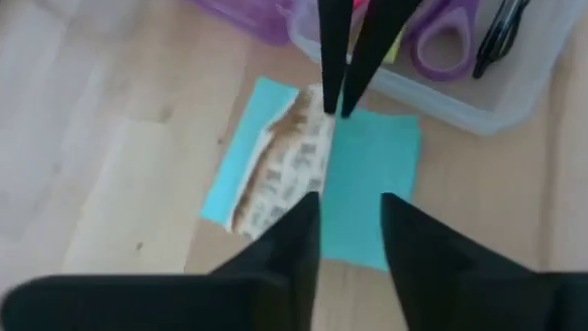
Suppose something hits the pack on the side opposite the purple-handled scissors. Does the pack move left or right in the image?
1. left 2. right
2.

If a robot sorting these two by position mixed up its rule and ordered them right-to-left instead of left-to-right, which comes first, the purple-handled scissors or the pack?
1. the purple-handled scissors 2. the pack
1.

